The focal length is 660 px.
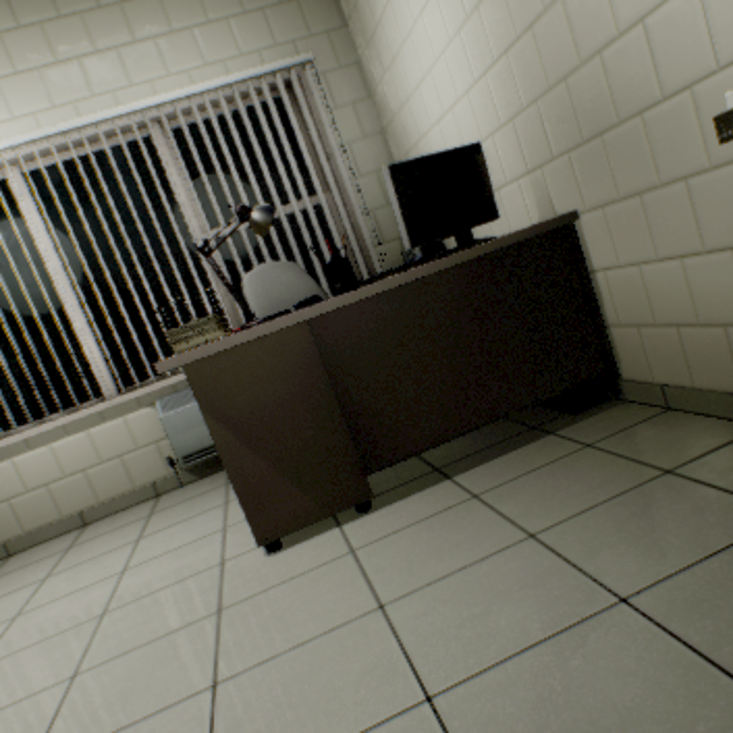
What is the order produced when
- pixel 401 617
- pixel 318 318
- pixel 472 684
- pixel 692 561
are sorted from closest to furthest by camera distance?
pixel 472 684, pixel 692 561, pixel 401 617, pixel 318 318

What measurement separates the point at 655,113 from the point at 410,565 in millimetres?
1660

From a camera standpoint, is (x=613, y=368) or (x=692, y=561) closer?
(x=692, y=561)

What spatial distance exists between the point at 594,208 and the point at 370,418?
124cm

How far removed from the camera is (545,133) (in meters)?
2.81

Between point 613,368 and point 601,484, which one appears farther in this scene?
point 613,368

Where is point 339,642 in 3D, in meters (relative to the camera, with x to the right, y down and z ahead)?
(-0.07, 0.76, 1.79)

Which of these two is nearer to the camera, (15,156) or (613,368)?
(613,368)

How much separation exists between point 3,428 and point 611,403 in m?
3.96

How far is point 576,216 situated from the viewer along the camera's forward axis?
2772mm

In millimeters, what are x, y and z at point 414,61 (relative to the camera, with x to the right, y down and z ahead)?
(290, -1743, 3874)

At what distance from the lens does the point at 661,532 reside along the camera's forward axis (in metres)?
1.71

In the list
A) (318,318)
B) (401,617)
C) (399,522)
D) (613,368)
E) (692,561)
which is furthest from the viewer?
(613,368)

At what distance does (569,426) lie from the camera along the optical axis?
112 inches

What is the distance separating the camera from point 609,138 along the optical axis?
240 cm

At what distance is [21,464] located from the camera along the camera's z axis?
453 cm

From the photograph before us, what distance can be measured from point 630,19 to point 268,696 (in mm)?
2250

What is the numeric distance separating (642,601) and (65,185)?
450 cm

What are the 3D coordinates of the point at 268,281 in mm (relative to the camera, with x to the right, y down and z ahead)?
(-574, -508, 4100)

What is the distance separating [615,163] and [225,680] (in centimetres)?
215

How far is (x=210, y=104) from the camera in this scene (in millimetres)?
4697

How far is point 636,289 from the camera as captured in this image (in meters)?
2.56

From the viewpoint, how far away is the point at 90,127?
4.46 meters
